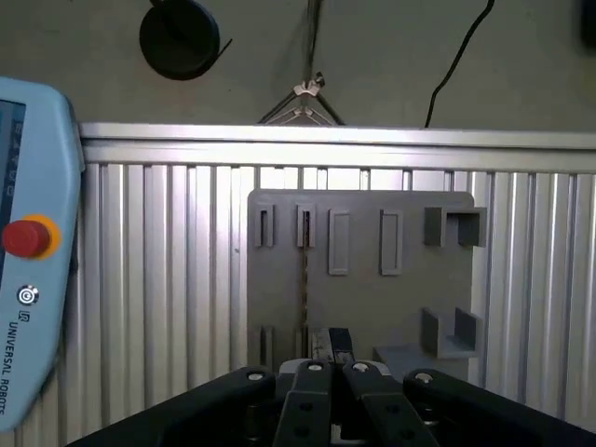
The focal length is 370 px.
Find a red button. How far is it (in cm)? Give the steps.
Location: (25, 237)
Opposite edges: (26, 221), (26, 257)
Span in the image = 257 - 221 = 36 px
True span ≈ 2.8 cm
Distance from the camera = focal length * true span / span in the image = 370 * 2.8 / 36 = 28.8 cm
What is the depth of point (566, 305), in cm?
34.9
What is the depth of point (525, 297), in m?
0.348
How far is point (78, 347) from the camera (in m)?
0.336
